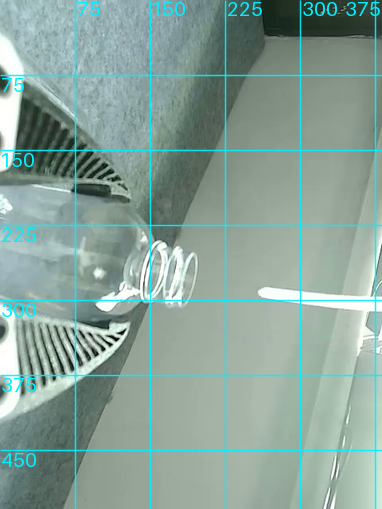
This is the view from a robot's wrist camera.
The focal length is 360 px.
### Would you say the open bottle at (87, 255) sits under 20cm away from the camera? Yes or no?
Yes.

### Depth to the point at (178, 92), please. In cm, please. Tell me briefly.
The point at (178, 92) sits about 44.7cm away.

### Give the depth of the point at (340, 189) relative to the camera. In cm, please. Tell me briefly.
The camera is 51.0cm from the point at (340, 189).

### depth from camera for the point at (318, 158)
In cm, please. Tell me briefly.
About 54.1cm from the camera.

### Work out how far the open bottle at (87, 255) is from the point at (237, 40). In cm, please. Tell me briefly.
The distance is about 59.8cm.

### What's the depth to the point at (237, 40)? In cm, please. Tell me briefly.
The camera is 57.6cm from the point at (237, 40).

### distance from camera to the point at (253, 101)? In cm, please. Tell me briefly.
Maybe 62.3cm.

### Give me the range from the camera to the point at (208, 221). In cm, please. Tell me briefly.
Approximately 54.5cm.

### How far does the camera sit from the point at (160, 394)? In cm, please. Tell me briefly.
That's 45.5cm.

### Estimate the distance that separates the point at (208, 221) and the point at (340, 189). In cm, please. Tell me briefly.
19.3cm or so.

